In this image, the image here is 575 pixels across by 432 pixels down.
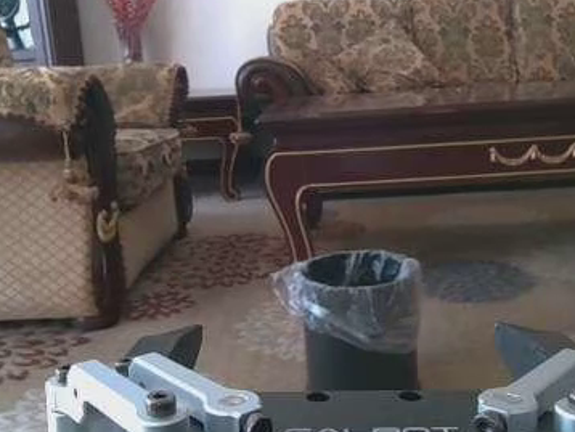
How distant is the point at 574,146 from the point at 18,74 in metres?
1.389

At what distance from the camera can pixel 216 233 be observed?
8.249 feet

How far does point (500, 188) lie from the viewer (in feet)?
9.415

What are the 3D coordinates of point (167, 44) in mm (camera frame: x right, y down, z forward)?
(-702, -1015, 3732)

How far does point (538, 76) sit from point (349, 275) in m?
2.274

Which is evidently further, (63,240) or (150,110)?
(150,110)

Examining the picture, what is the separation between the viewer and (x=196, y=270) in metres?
2.105

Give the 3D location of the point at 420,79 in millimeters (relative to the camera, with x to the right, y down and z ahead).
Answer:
(656, -675, 3078)

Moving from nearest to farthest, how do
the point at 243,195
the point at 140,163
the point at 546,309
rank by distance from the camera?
the point at 546,309
the point at 140,163
the point at 243,195

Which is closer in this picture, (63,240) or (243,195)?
(63,240)

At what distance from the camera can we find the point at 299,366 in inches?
55.01

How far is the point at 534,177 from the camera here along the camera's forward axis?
155.5cm

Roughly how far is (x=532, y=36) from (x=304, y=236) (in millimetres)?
2184

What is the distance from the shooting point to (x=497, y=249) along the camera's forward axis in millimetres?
2067

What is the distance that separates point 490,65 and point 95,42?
2.273 m

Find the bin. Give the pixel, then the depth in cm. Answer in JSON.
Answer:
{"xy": [355, 317], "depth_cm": 110.2}

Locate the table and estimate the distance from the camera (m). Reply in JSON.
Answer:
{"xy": [556, 126], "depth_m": 1.644}

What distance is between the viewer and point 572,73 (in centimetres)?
322.5

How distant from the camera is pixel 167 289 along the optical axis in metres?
1.939
